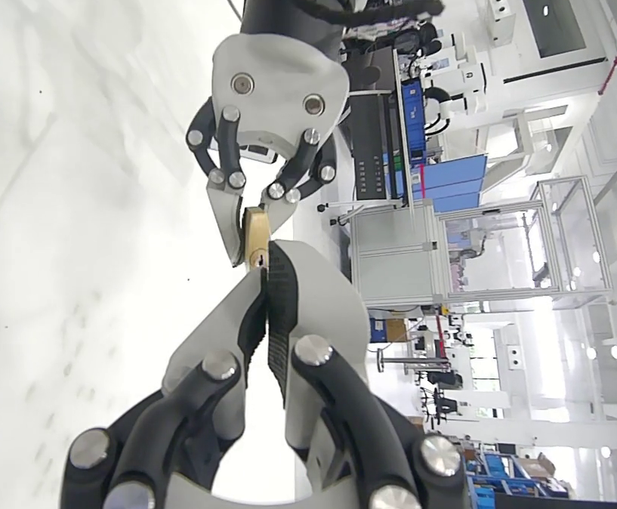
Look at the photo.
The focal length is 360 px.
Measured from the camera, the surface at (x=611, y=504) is 161.6 centimeters away.
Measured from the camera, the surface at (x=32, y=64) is 19.4 centimeters away.
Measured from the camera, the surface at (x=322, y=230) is 302.6 centimeters away.
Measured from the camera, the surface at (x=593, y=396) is 590.3 centimeters away.
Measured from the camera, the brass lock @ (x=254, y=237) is 20.5 centimeters away.
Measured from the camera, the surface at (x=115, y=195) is 24.2 centimeters away.
